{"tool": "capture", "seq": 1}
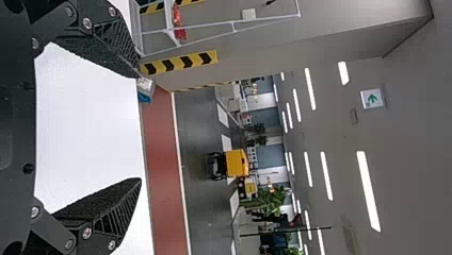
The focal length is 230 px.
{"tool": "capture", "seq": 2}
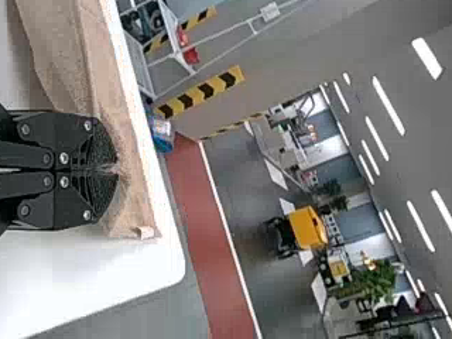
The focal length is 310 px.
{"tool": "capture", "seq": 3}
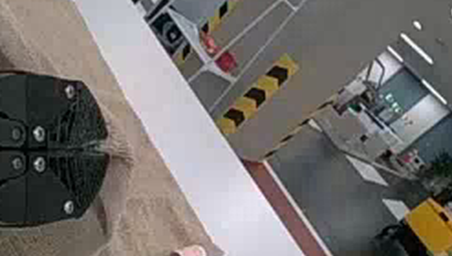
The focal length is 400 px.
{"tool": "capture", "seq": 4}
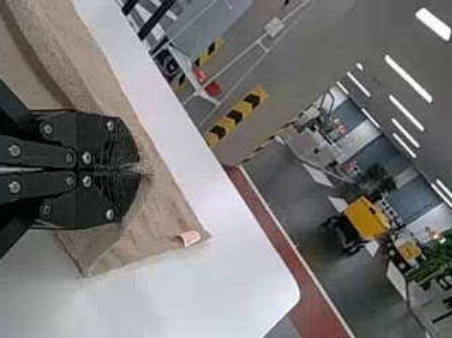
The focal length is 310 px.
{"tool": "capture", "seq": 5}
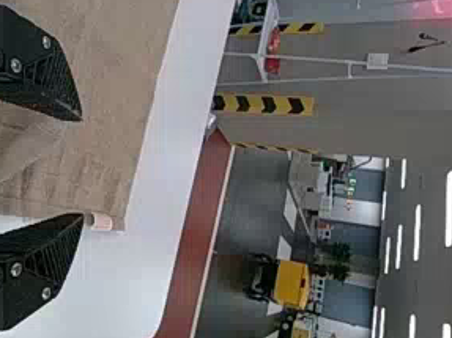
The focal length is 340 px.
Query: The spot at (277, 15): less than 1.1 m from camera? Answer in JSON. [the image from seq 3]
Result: {"value": false}
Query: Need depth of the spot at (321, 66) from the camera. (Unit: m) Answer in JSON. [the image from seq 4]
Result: {"value_m": 2.44}
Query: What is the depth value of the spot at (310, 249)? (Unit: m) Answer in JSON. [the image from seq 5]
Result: {"value_m": 12.75}
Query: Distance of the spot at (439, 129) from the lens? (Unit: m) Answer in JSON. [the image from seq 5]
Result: {"value_m": 2.24}
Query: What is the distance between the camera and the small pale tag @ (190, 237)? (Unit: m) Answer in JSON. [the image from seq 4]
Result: {"value_m": 0.37}
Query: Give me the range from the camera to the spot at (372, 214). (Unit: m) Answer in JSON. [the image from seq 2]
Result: {"value_m": 13.20}
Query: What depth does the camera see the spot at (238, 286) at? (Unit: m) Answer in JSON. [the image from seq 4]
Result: {"value_m": 0.40}
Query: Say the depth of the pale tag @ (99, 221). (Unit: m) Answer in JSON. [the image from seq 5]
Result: {"value_m": 0.36}
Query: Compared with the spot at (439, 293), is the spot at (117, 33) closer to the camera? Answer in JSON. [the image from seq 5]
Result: {"value": true}
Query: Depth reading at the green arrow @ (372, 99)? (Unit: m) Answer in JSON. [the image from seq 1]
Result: {"value_m": 2.82}
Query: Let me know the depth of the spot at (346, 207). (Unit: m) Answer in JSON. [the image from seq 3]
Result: {"value_m": 4.35}
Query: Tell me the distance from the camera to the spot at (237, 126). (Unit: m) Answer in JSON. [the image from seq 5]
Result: {"value_m": 2.83}
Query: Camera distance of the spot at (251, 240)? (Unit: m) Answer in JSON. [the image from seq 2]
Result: {"value_m": 3.77}
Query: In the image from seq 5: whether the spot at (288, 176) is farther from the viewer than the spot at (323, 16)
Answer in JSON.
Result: {"value": true}
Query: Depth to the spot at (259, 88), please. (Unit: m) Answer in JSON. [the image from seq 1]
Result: {"value_m": 11.21}
